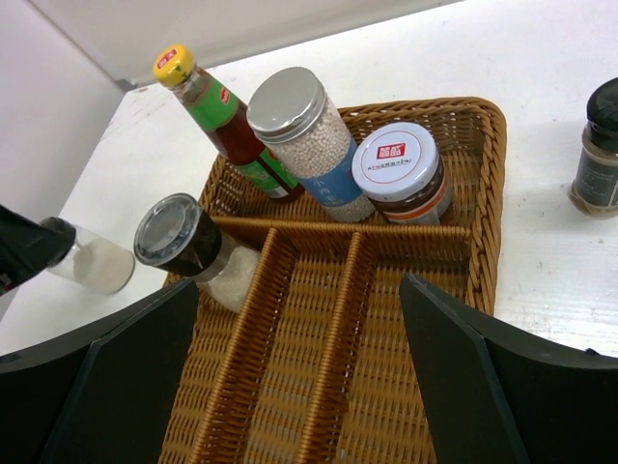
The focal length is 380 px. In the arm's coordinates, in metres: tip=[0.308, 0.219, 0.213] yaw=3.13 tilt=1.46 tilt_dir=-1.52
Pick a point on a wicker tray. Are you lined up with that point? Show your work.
Wicker tray: pixel (305, 379)
Going straight down, the gripper lands at: (412, 377)
Offset right in the picture: about -0.089 m
Offset up in the picture: about 0.008 m
Picture right, in the arm's axes = (cos(yaw), sin(yaw)) = (cos(3.13), sin(3.13)) = (-1.000, 0.012)
Picture up, in the arm's axes = (-sin(yaw), cos(yaw)) = (-0.012, -1.000)
Move = offset right * picture right + offset up * picture up = -0.089 * (-1.000, 0.012) + 0.008 * (-0.012, -1.000) = (0.089, -0.009) m
Goal = tip + move = (0.308, 0.219) + (0.089, -0.009) = (0.397, 0.210) m
Length of the move = sqrt(0.089^2 + (-0.009)^2) = 0.089 m
Lined up (within 0.02 m)? 0.089 >= 0.02, so no
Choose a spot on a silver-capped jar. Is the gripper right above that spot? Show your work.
Silver-capped jar: pixel (293, 115)
Going straight down, the gripper lands at: (412, 377)
Offset right in the picture: about -0.021 m
Offset up in the picture: about 0.140 m
Picture right, in the arm's axes = (cos(yaw), sin(yaw)) = (cos(3.13), sin(3.13)) = (-1.000, 0.012)
Picture up, in the arm's axes = (-sin(yaw), cos(yaw)) = (-0.012, -1.000)
Move = offset right * picture right + offset up * picture up = -0.021 * (-1.000, 0.012) + 0.140 * (-0.012, -1.000) = (0.019, -0.140) m
Goal = tip + move = (0.308, 0.219) + (0.019, -0.140) = (0.327, 0.079) m
Length of the move = sqrt(0.019^2 + (-0.140)^2) = 0.141 m
Lined up (within 0.02 m)? 0.141 >= 0.02, so no
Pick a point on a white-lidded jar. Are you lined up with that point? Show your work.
White-lidded jar: pixel (398, 166)
Going straight down, the gripper lands at: (412, 377)
Offset right in the picture: about 0.033 m, after correcting for the viewing angle (in raw pixels, the point is left of the landing spot)
Offset up in the picture: about 0.118 m
Picture right, in the arm's axes = (cos(yaw), sin(yaw)) = (cos(3.13), sin(3.13)) = (-1.000, 0.012)
Picture up, in the arm's axes = (-sin(yaw), cos(yaw)) = (-0.012, -1.000)
Move = offset right * picture right + offset up * picture up = 0.033 * (-1.000, 0.012) + 0.118 * (-0.012, -1.000) = (-0.034, -0.118) m
Goal = tip + move = (0.308, 0.219) + (-0.034, -0.118) = (0.274, 0.101) m
Length of the move = sqrt((-0.034)^2 + (-0.118)^2) = 0.123 m
Lined up (within 0.02 m)? 0.123 >= 0.02, so no
